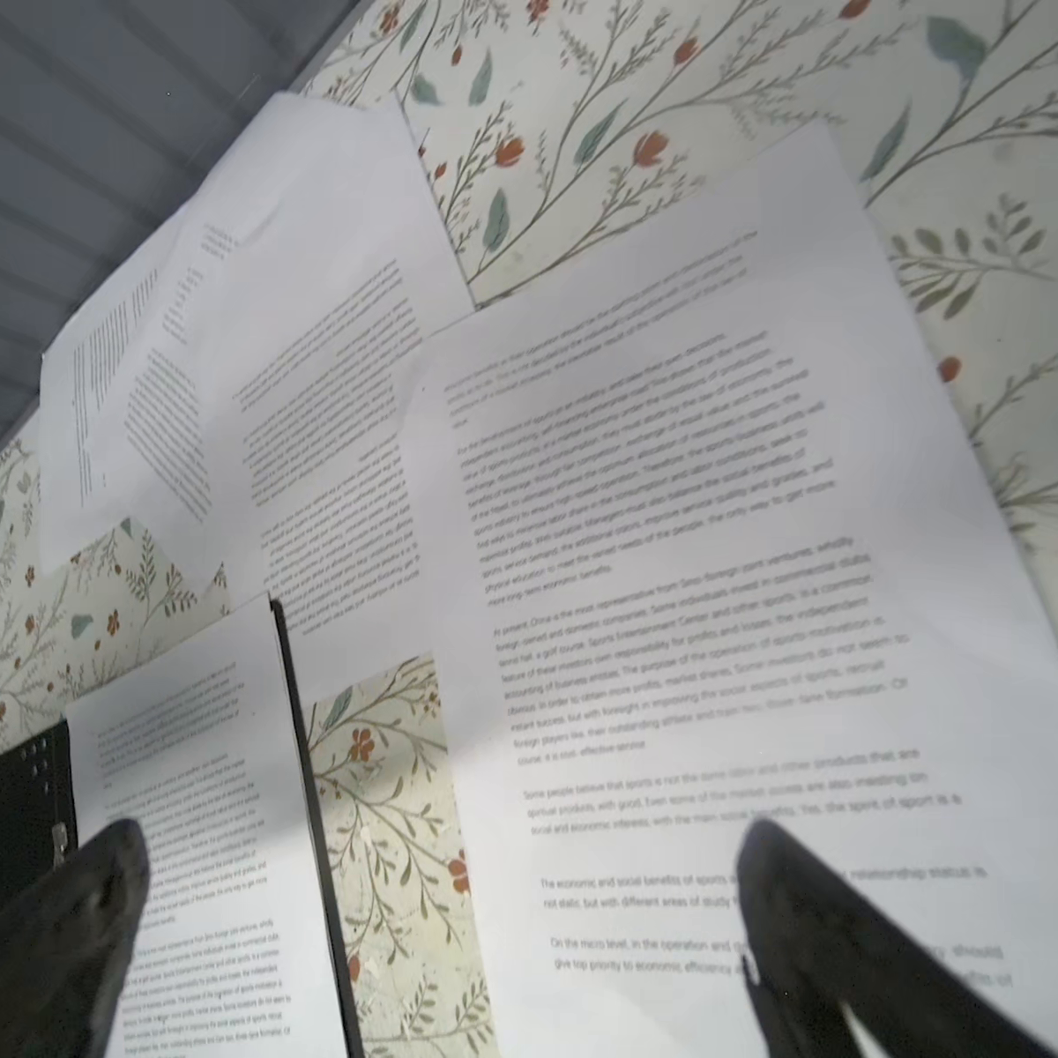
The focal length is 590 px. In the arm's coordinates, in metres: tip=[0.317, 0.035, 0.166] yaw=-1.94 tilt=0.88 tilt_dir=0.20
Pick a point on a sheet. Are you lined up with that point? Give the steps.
Sheet: pixel (736, 611)
Spot straight below the gripper: (666, 750)
Error right in the image ≈ 0.029 m
Error up in the image ≈ 0.047 m
Image right, in the arm's axes = (cos(yaw), sin(yaw)) = (cos(-1.94), sin(-1.94)) = (-0.361, -0.933)
Image up, in the arm's axes = (-sin(yaw), cos(yaw)) = (0.933, -0.361)
Move = error right × image right + error up × image up = 0.029 × (-0.361, -0.933) + 0.047 × (0.933, -0.361) = (0.033, -0.044) m
New position = tip + move = (0.317, 0.035) + (0.033, -0.044) = (0.350, -0.009) m
Length of the move = √(0.033² + (-0.044)²) = 0.055 m
Lined up (within 0.02 m)? 0.055 ≥ 0.02, so no
